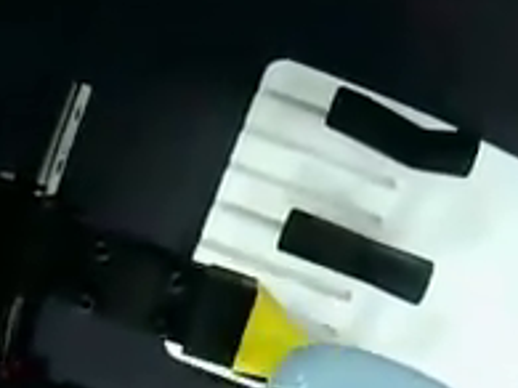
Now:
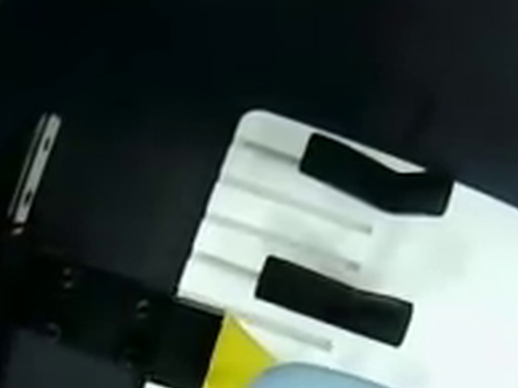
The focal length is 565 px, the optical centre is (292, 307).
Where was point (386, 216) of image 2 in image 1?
[411, 172]
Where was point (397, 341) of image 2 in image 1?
[416, 298]
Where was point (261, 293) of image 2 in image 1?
[284, 244]
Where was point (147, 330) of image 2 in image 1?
[180, 307]
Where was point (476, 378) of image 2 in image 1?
[491, 335]
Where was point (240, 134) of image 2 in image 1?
[265, 83]
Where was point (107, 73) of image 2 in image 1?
[131, 19]
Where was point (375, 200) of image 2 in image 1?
[401, 156]
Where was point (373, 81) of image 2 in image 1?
[401, 35]
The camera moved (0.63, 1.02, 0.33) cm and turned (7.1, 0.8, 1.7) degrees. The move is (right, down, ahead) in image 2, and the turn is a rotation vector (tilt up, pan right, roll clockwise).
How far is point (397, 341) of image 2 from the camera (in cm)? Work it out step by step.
In image 1: (416, 298)
Lens distortion: small
Without the rotation = (416, 298) rotated by (-7.1, -0.8, -1.7) degrees = (409, 365)
Shift in y = 365 - 341 = 24 px
Pixels from centre = 365 - 307 = 58 px
Depth = (focal length * move down - pixels from centre * move ahead) / shift = (565 * 1.02 - 58 * 0.33) / 24 = (576.3 - 19.14) / 24 = 557.16 / 24 = 23.2 cm
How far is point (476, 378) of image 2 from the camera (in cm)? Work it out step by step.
In image 1: (491, 335)
Lens distortion: too large to triangulate
Depth: about 27.6 cm
